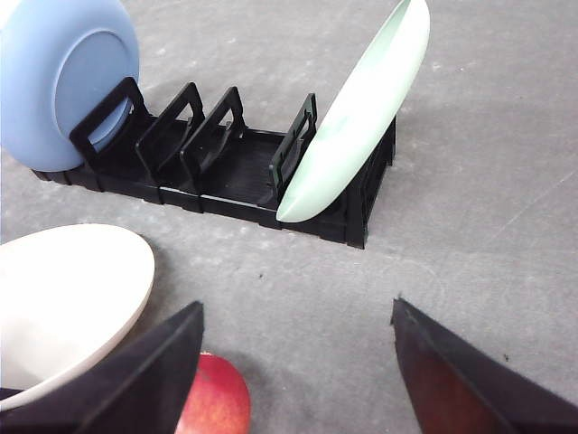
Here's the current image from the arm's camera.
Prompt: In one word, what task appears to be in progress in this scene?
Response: Organizing

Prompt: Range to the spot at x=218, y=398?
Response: About 23.5 cm

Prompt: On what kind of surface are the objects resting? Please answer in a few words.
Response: A plain grey surface

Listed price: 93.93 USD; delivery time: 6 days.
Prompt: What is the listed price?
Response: The listed price is 93.93 USD.

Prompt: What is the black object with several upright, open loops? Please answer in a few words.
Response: A dish rack

